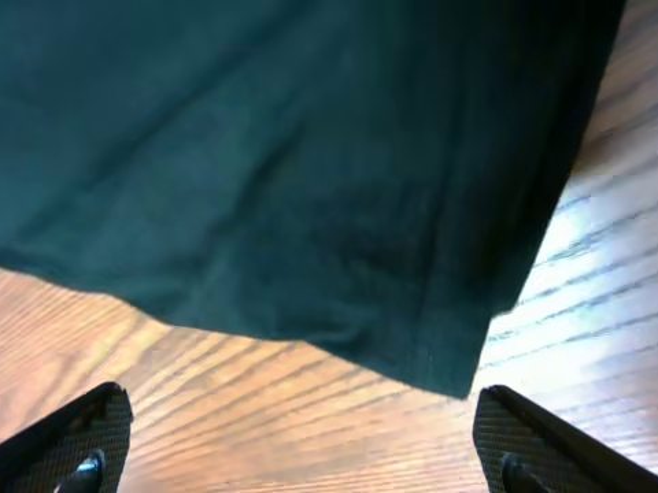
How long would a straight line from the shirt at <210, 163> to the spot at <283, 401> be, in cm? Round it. Around 11 centimeters, point to point.
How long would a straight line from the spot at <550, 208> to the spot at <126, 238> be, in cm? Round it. Around 13 centimeters, point to point.
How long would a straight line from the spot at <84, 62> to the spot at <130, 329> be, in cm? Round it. Around 11 centimeters, point to point.
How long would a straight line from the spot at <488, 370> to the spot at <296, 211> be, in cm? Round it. Around 8 centimeters, point to point.
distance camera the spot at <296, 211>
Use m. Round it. I'd estimate 0.12 meters.
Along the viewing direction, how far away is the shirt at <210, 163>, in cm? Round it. Roughly 12 centimeters.
